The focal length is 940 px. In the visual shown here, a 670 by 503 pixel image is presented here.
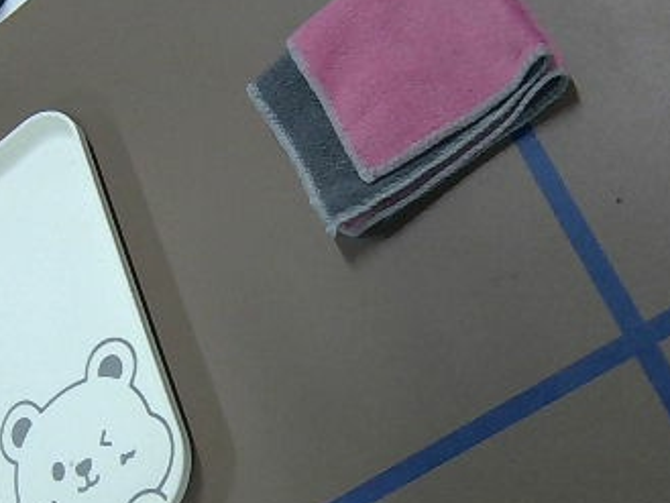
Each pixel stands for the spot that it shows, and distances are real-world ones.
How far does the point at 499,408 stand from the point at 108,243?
0.253 metres

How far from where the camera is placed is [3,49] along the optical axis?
64.8 cm

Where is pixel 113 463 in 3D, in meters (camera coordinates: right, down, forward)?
(-0.116, 0.111, 0.491)

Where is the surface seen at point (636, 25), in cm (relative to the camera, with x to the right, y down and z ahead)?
(12.8, -9.6, 40.0)

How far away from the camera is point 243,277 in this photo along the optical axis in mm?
481

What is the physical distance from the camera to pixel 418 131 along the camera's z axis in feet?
1.428

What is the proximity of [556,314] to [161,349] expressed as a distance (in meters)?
0.218

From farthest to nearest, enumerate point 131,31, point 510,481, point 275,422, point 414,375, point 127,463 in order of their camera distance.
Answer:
point 131,31 → point 127,463 → point 275,422 → point 414,375 → point 510,481

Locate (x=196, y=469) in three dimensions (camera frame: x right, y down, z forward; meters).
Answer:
(-0.069, 0.108, 0.463)

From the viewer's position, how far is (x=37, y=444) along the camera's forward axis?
52.5 cm

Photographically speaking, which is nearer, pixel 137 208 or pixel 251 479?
pixel 251 479

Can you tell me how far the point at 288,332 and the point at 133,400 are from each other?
0.100 metres

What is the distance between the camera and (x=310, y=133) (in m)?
0.468

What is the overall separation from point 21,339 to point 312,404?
21.2 cm

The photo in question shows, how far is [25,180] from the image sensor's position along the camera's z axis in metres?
0.593

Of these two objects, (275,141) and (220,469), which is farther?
(275,141)

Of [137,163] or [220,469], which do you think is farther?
[137,163]

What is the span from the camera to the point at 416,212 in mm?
436

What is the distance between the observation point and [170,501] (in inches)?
18.18

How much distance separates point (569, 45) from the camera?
0.415 metres

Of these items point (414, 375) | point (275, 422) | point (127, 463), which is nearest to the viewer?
point (414, 375)

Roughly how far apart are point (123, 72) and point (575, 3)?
0.280 metres

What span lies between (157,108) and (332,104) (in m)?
0.133
